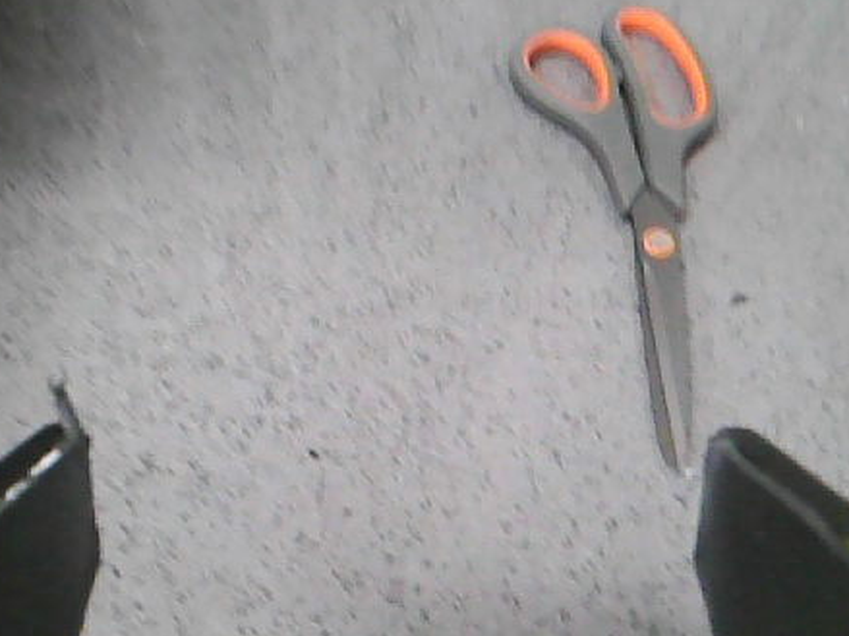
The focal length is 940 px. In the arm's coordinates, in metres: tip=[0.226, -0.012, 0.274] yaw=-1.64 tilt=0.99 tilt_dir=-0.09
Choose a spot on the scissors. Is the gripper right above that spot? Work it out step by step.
Scissors: at (639, 142)
Where the gripper would land: below the image
Gap right in the image ≈ 0.092 m
Gap up in the image ≈ 0.192 m
Image right, in the arm's axes = (cos(yaw), sin(yaw)) = (cos(-1.64), sin(-1.64)) = (-0.069, -0.998)
Image up, in the arm's axes = (-sin(yaw), cos(yaw)) = (0.998, -0.069)
Move = gap right * image right + gap up * image up = 0.092 * (-0.069, -0.998) + 0.192 * (0.998, -0.069) = (0.185, -0.105) m
Goal = tip + move = (0.226, -0.012) + (0.185, -0.105) = (0.411, -0.117) m
Length of the move = sqrt(0.185^2 + (-0.105)^2) = 0.213 m
Lined up (within 0.02 m)? 0.213 >= 0.02, so no
